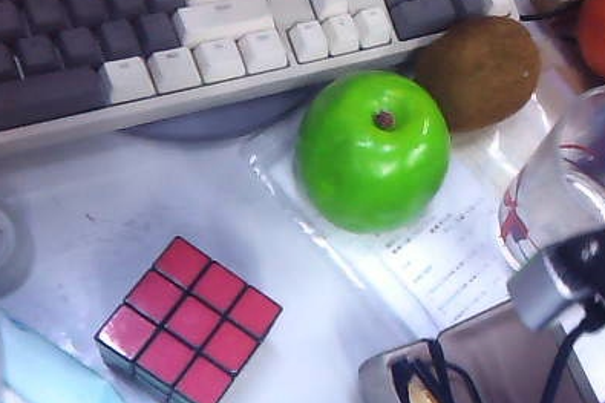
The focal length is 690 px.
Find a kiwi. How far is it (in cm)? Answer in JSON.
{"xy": [478, 69], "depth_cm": 37.1}
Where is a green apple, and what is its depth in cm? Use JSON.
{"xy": [372, 146], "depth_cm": 32.9}
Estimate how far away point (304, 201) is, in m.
0.39
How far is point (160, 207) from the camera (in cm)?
36.7
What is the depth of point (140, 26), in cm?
34.5
